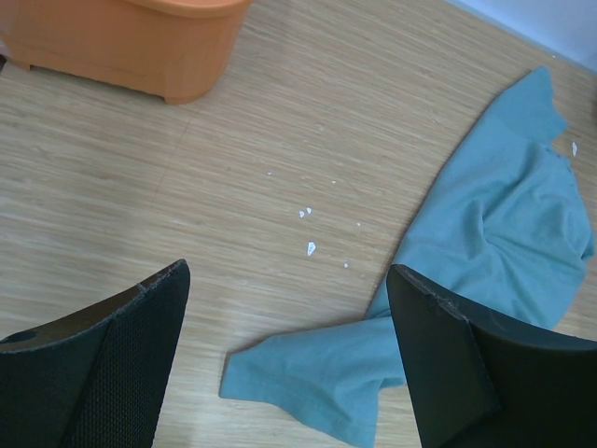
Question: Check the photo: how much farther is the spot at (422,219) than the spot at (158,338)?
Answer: 0.350m

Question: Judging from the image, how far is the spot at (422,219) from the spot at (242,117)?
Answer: 0.255m

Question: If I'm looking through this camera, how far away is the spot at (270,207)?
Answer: 0.415m

